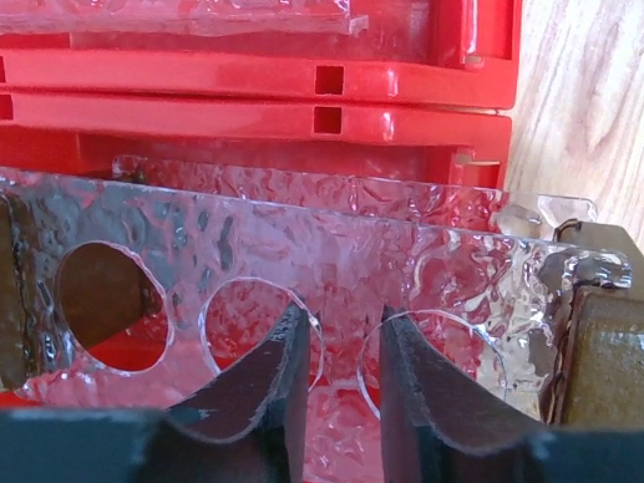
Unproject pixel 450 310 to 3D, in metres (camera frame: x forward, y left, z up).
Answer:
(0.124, -0.030, -0.016)

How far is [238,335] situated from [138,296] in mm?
49

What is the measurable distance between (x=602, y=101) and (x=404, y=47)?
0.256 ft

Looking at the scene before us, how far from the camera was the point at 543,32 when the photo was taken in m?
0.196

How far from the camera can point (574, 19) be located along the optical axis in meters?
0.193

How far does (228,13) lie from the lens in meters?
0.120

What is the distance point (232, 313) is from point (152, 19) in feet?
0.238

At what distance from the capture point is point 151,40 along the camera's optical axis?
14.0 cm

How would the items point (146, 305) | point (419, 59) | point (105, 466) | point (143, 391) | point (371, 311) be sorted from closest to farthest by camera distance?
point (105, 466), point (371, 311), point (143, 391), point (146, 305), point (419, 59)

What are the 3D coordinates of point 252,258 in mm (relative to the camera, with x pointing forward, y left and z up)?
(135, 17, -4)

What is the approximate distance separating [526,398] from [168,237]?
9.6 cm

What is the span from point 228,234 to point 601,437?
111 mm

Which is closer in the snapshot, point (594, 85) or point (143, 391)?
point (143, 391)

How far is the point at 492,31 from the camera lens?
163mm

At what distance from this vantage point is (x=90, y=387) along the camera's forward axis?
0.539ft

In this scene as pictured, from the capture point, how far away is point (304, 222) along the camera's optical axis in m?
0.129

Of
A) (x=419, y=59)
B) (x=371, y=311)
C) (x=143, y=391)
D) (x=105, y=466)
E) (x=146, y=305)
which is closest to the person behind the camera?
(x=105, y=466)

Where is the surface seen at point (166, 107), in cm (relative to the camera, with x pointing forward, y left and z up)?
(14.1, 4.0, 3.4)

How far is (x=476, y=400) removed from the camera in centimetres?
8.0

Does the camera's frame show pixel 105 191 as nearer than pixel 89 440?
No

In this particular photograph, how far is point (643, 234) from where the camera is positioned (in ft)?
0.680

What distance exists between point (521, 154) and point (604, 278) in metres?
0.108

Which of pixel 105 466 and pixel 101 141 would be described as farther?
pixel 101 141
